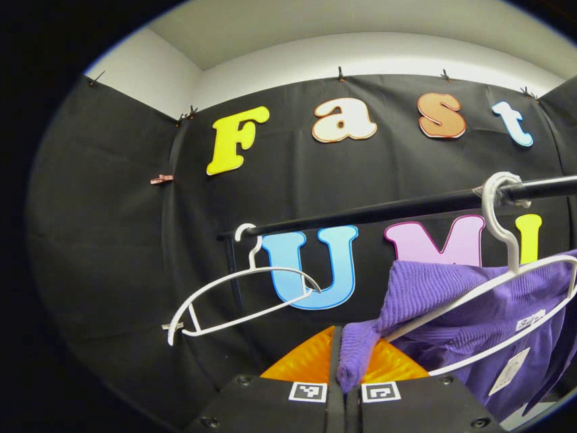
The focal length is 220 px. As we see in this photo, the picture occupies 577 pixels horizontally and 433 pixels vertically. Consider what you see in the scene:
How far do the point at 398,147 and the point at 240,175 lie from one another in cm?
59.4

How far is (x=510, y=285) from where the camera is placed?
0.343ft

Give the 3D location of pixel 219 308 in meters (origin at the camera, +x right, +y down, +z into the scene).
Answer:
(-0.314, 0.421, 0.807)

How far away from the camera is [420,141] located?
620 mm

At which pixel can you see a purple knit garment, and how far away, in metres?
(454, 316), 0.118 metres

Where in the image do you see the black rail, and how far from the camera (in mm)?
(426, 205), 154 mm

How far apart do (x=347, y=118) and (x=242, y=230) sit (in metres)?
0.63

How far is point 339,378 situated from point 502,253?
0.82 m

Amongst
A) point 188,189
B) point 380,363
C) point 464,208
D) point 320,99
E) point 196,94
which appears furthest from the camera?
point 196,94

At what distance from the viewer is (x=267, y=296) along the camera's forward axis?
2.389 ft

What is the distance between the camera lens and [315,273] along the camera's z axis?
67.9cm

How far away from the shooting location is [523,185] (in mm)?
87

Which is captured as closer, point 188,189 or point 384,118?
point 384,118

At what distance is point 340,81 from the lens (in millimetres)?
769

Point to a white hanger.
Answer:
[514,259]

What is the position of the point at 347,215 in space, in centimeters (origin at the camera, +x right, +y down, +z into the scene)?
(6.1, -0.1, 21.7)

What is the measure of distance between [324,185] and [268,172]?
0.22 meters

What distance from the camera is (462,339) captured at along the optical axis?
10.6cm

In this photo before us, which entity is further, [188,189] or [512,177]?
[188,189]

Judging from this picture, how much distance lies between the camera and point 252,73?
1.03m
